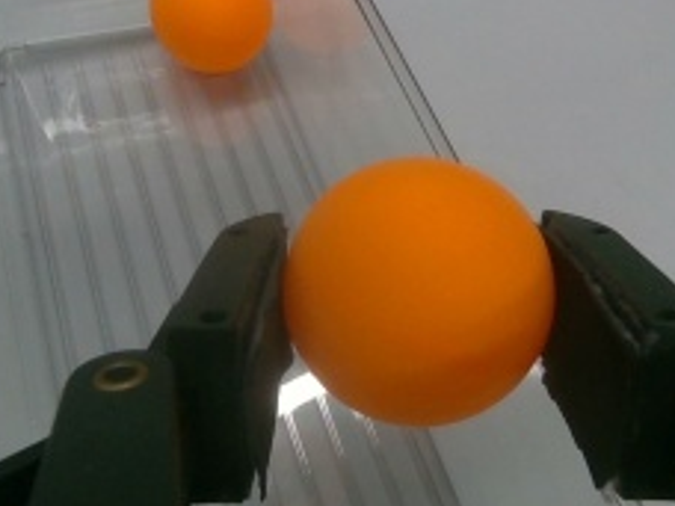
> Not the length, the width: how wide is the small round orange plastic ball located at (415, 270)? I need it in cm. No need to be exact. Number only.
4
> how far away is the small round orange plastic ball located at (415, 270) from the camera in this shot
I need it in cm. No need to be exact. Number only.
8
